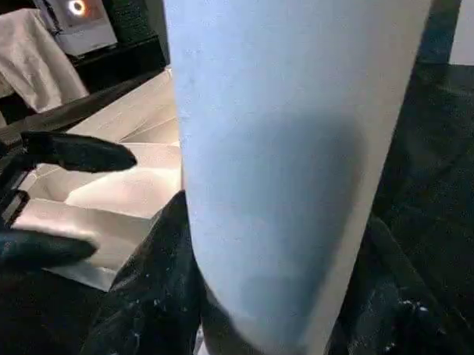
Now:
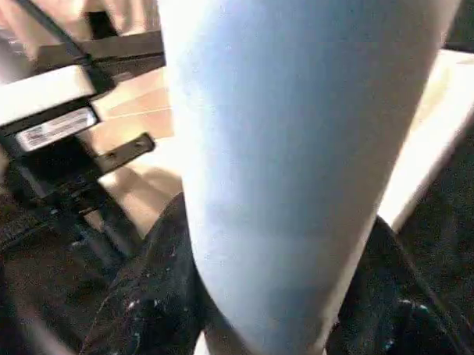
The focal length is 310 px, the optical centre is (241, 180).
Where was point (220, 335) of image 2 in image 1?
on the gripper
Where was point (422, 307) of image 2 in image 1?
on the gripper
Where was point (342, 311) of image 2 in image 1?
on the gripper
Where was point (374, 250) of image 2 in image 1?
on the gripper
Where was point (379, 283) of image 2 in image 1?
on the gripper
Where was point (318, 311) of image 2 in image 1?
on the gripper
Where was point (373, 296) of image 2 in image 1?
on the gripper
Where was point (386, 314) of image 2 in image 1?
on the gripper
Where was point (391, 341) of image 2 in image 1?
on the gripper
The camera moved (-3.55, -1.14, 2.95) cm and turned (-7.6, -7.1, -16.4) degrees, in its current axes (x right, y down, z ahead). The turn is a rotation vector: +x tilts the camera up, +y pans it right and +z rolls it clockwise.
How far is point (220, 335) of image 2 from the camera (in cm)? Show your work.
Same point in image 1: it moves with the camera, so can't triangulate
Depth by eye: about 7.8 cm
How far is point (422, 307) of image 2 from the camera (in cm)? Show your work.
Same point in image 1: it moves with the camera, so can't triangulate
Depth by eye: about 5.8 cm
